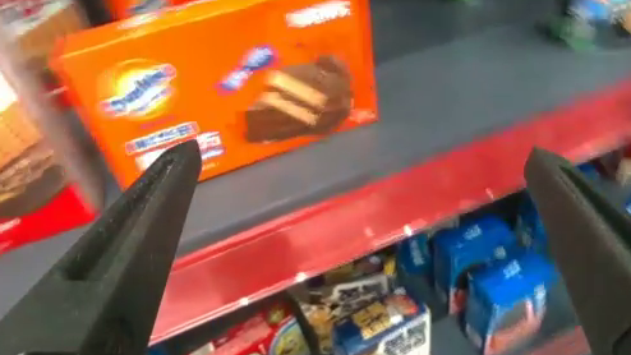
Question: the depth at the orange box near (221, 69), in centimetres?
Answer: Its depth is about 22.9 centimeters.

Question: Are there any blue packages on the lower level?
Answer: Yes, there are blue packages on the lower level.

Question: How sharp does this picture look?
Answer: Rather blurry and soft.

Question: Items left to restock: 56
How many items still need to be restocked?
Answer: There are 56 items left to restock.

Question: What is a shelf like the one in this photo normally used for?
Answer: It is normally used to store and display products.

